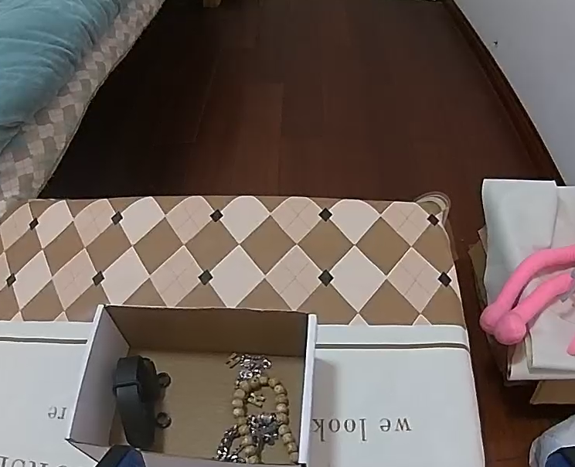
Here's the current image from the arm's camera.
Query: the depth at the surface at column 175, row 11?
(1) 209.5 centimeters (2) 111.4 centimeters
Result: (1)
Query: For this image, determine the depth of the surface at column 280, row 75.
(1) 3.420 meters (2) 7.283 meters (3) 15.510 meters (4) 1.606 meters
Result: (4)
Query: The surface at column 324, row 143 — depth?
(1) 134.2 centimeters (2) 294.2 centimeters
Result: (1)
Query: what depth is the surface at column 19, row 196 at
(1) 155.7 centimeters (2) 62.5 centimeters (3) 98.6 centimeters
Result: (2)
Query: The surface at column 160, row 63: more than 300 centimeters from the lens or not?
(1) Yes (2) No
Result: (2)
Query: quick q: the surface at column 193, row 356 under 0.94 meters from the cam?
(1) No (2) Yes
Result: (2)
